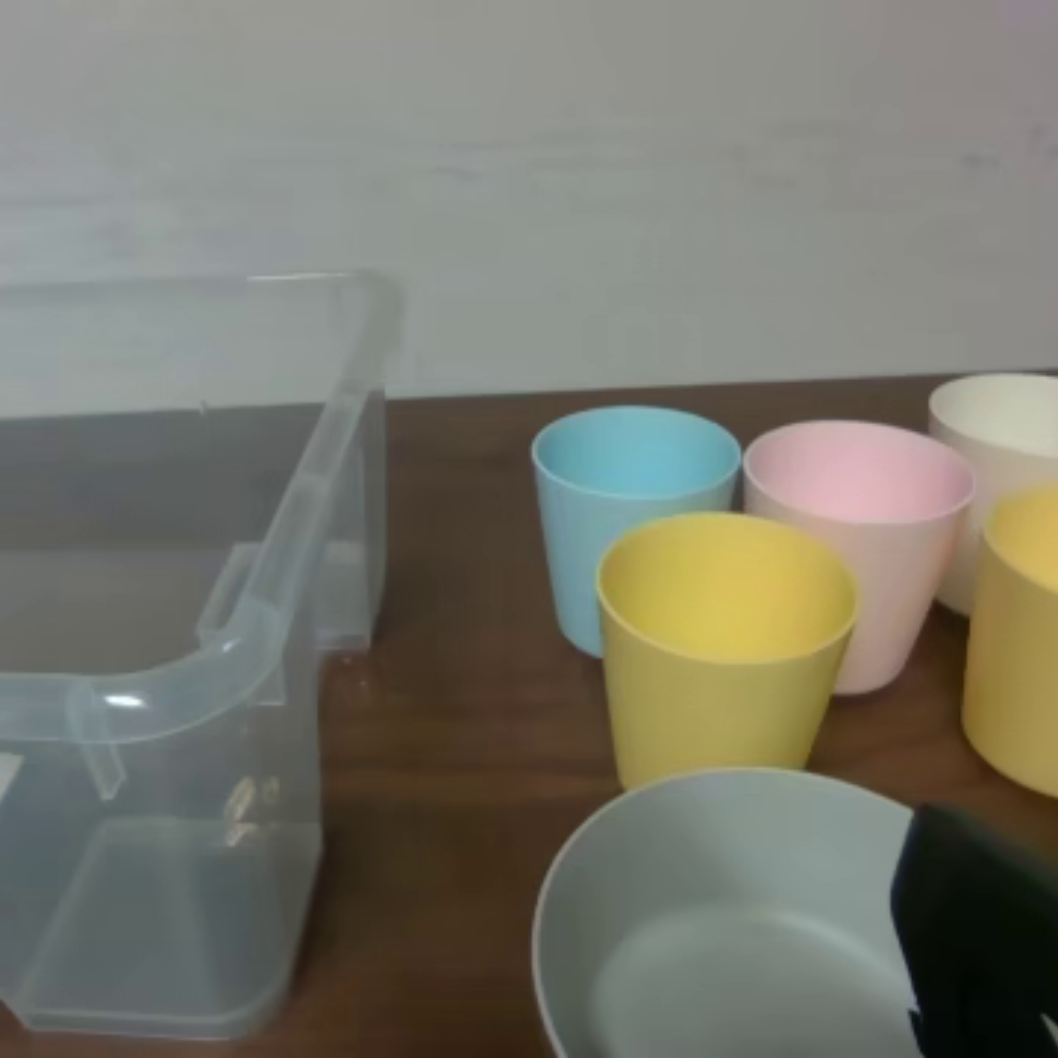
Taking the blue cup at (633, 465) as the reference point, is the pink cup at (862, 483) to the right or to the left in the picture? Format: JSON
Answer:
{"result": "right"}
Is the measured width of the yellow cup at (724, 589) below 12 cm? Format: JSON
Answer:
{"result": true}
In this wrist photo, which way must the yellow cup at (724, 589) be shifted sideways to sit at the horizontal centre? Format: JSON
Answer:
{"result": "left"}
